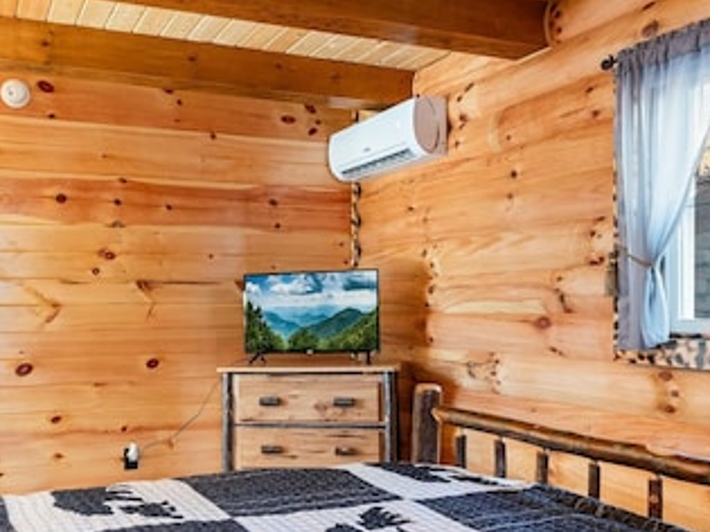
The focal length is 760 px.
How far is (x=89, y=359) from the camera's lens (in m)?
3.63

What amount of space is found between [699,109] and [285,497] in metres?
1.79

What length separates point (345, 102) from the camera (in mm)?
3937

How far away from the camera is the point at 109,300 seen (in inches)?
145

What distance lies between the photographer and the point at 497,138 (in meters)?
3.42

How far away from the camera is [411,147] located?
358 centimetres

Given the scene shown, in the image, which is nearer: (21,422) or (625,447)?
(625,447)

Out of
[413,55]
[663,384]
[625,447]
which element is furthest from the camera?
[413,55]

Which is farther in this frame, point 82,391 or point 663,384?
point 82,391

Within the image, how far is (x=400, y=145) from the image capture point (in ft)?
11.9

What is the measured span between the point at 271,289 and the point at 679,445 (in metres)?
1.86

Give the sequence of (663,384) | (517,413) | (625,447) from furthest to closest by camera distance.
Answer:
1. (517,413)
2. (663,384)
3. (625,447)

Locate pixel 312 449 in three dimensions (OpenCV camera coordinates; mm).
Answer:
(-208, 852, 3455)

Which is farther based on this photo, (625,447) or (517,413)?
(517,413)

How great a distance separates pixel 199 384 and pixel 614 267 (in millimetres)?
2147

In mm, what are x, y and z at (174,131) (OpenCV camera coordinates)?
(-952, -697, 3897)

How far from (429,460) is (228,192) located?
1858 millimetres

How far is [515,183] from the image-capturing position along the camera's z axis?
3301 mm

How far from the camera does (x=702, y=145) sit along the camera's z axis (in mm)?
2572

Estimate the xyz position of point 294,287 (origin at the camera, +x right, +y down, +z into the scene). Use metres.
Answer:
(-0.31, 0.11, 3.64)

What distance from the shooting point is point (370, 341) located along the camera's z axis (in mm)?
3577

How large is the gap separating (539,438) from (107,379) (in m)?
2.34

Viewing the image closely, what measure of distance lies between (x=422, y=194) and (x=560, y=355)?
1174 mm
